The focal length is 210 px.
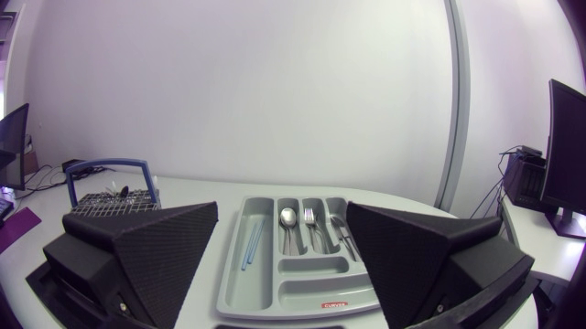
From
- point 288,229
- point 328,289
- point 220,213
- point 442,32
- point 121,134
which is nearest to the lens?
point 328,289

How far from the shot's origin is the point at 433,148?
2.483 feet

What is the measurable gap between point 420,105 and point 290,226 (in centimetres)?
70.3

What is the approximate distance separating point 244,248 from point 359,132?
0.576 m

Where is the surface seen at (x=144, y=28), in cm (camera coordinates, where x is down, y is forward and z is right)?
(-57.1, 65.5, -63.7)

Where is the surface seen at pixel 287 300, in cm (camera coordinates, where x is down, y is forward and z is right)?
(24.2, 28.3, 0.4)

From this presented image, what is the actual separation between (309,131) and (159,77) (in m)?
0.657

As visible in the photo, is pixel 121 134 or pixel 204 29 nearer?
pixel 204 29

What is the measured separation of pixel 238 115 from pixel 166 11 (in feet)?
1.975

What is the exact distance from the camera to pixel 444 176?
22.26 inches

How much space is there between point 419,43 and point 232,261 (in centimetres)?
98.6

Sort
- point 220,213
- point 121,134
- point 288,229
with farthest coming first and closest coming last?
point 121,134, point 220,213, point 288,229

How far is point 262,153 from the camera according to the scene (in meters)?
0.785

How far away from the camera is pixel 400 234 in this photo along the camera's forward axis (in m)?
0.058

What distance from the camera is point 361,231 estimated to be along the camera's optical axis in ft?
0.279

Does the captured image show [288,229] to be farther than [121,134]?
No

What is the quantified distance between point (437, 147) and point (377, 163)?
31.9 centimetres

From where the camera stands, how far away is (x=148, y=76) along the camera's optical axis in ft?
2.342

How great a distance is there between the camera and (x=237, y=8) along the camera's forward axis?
0.644 metres

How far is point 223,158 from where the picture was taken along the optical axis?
2.609ft

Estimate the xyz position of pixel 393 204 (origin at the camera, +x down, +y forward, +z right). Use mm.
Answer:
(170, 625, 369)

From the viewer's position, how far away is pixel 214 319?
0.232m
